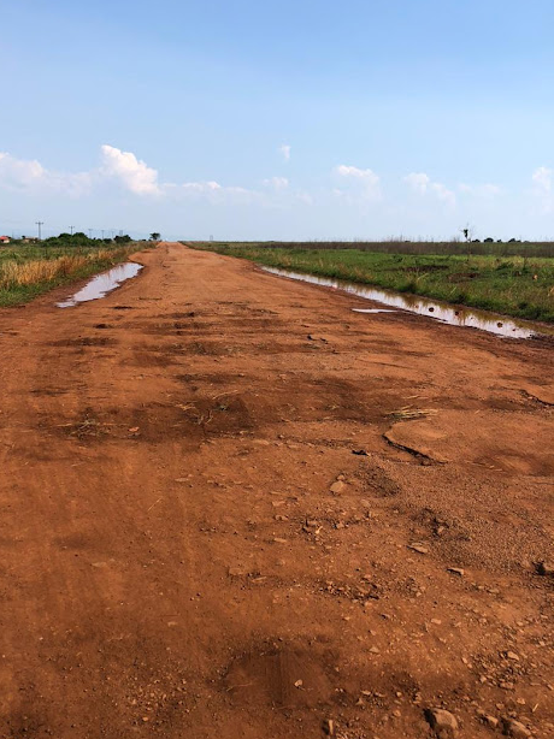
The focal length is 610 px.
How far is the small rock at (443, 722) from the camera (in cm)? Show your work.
Edge pixels: (427, 720), (457, 720)
Physical size ≈ 12.2 cm
Apparent size = 457 − 427 = 30 px
Distance = focal length × physical size / apparent size = 610 × 12.2 / 30 = 248.1 cm
